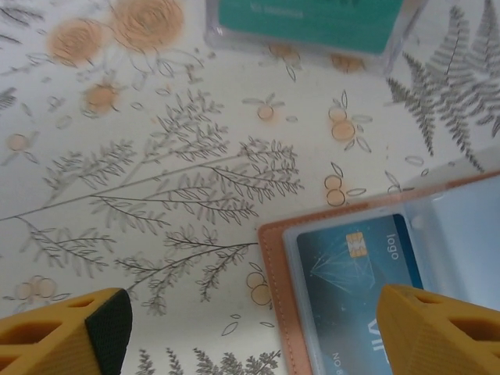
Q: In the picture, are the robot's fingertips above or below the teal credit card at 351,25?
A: below
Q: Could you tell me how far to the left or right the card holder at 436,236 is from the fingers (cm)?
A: right 9 cm
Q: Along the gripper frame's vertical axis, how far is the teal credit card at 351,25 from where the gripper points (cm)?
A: up 8 cm
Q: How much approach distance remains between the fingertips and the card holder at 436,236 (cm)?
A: 6 cm
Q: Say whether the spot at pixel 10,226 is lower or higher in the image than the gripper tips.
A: higher
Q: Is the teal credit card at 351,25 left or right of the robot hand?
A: right
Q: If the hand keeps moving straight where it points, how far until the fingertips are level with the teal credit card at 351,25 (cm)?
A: 11 cm
